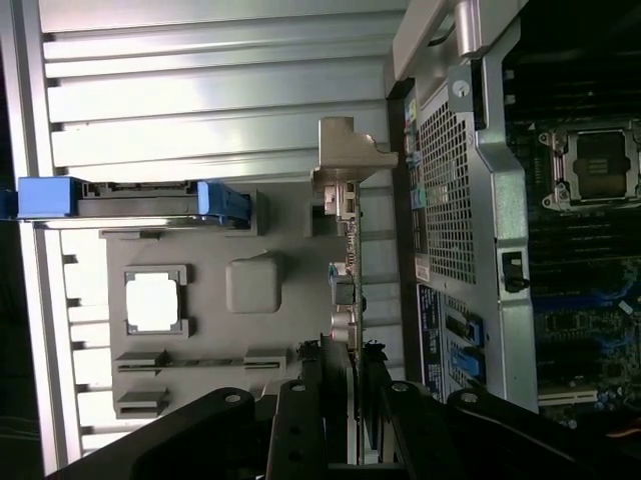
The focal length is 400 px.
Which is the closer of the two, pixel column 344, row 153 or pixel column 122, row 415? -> pixel column 344, row 153
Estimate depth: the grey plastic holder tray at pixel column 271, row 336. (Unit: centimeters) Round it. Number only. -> 35
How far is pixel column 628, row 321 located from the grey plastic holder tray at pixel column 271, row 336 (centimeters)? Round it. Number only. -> 31
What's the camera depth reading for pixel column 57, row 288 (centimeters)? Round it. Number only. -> 35
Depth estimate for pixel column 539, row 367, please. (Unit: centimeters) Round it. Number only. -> 34
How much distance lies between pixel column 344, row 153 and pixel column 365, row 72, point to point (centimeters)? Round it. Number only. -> 26
